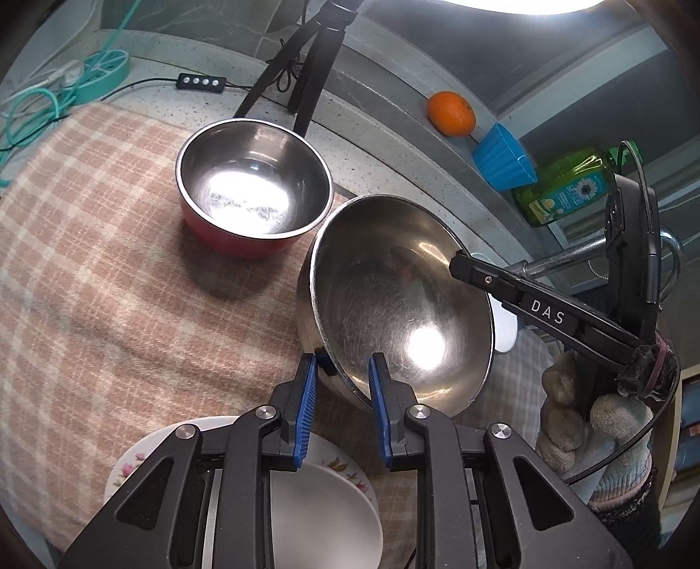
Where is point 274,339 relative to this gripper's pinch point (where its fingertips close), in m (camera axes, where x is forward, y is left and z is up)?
(0.059, 0.051, -0.001)

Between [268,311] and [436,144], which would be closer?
[268,311]

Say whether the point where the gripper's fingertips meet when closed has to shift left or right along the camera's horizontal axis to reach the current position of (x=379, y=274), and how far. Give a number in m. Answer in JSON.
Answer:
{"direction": "right", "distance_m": 0.025}

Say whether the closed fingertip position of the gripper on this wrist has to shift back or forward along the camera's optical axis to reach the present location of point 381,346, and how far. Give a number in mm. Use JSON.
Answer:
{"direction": "forward", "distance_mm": 46}

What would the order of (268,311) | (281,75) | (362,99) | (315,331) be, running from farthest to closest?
1. (362,99)
2. (281,75)
3. (268,311)
4. (315,331)

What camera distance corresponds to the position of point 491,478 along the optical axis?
5.2 cm

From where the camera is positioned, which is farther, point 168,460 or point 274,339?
point 274,339

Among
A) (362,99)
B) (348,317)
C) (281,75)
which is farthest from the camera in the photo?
(362,99)

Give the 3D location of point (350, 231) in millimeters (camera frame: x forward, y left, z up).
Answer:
(175, -3, 39)

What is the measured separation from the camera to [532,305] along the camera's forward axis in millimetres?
114

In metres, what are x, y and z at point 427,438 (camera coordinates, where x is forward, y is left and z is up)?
(0.066, -0.023, -0.042)

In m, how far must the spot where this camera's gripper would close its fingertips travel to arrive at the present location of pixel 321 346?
0.018

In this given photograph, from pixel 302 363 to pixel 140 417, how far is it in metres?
0.130

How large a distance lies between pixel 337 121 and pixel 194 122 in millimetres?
190

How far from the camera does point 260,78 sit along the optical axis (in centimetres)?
20.0

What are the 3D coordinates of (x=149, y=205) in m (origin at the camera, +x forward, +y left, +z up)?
(0.163, 0.154, 0.067)

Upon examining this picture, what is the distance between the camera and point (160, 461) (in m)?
0.050

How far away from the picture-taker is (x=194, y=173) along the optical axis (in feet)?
0.506

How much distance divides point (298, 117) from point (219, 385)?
25.9cm

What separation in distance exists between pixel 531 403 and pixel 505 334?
0.812ft

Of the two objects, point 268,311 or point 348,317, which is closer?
point 348,317

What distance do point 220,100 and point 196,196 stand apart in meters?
0.208

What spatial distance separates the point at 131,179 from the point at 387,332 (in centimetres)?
24.1

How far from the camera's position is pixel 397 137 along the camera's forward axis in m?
0.326

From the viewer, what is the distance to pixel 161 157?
0.176m

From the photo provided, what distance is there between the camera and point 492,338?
17.7 centimetres

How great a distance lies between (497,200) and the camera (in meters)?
0.378
